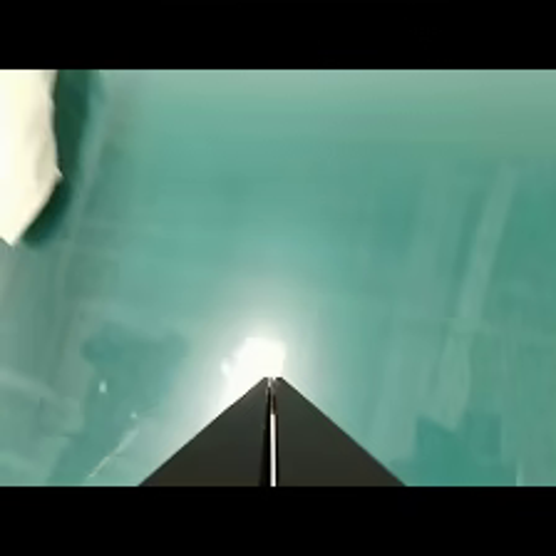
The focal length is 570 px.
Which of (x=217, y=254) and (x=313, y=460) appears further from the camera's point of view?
(x=217, y=254)

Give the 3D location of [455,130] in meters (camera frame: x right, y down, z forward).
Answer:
(0.136, -0.114, 0.363)

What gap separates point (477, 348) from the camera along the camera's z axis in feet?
1.11

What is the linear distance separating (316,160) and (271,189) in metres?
0.04

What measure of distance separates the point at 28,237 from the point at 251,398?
377mm

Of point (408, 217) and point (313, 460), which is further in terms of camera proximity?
point (408, 217)

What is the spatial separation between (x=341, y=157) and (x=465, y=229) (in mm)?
95

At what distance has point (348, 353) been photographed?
36.4cm

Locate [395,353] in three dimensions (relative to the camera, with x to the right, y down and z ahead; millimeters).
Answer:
(96, 28, 354)

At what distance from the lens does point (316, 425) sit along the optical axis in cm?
13.3

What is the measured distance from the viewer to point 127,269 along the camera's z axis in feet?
1.42

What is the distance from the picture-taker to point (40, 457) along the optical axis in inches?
17.06

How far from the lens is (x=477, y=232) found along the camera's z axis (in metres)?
0.35

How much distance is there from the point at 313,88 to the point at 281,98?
0.078 ft

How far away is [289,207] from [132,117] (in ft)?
0.52

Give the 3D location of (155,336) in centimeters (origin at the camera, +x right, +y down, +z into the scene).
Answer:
(-6.3, 2.0, 41.6)

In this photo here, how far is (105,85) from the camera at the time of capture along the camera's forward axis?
47.0 cm

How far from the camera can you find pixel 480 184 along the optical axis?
0.35 m

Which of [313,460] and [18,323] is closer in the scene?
[313,460]

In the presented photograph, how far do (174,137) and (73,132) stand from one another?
0.10 metres

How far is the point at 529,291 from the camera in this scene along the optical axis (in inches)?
13.10
